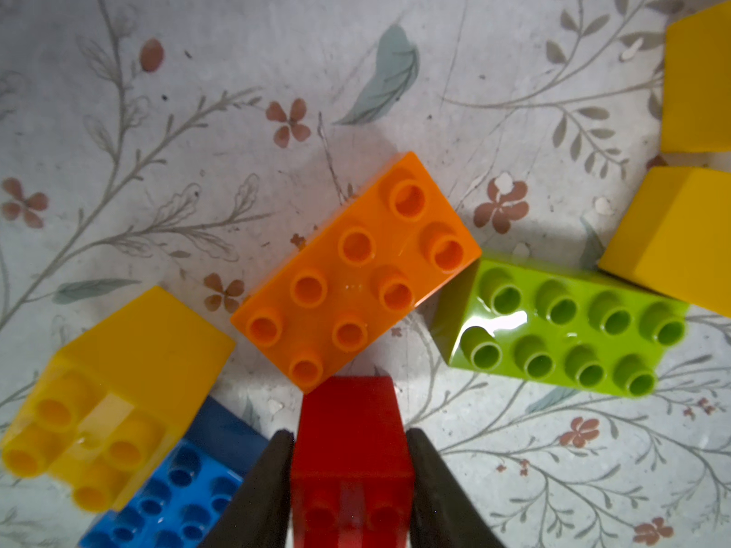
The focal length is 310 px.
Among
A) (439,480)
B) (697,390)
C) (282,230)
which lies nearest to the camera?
(439,480)

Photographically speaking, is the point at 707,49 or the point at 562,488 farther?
the point at 562,488

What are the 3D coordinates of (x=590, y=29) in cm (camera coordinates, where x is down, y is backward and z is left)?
(-6.0, -8.1, -5.8)

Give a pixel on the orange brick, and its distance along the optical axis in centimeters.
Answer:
(355,272), 7.8 centimeters

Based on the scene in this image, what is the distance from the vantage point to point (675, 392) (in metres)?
0.118

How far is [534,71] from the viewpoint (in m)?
0.083

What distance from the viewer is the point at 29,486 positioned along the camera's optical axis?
0.385 feet

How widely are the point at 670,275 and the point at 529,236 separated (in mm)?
37

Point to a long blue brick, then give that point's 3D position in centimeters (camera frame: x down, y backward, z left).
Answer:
(177, 494), at (6.8, -9.9, 6.2)

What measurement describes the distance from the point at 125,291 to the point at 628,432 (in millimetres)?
189

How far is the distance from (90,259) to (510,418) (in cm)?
15.2

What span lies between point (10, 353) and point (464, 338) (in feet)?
0.481

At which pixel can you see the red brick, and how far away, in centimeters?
(346, 407), 9.3 centimeters

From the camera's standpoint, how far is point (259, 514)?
60mm

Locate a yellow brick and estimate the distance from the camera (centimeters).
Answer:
(129, 380), 7.4 centimeters

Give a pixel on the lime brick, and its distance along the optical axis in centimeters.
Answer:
(561, 327), 8.8 centimeters

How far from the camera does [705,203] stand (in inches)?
3.30

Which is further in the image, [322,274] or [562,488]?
[562,488]

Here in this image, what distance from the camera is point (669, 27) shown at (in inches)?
3.24

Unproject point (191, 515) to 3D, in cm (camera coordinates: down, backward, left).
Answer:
(7.5, -10.0, 5.7)

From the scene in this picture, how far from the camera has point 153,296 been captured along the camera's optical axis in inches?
3.62

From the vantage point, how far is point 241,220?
3.59 inches
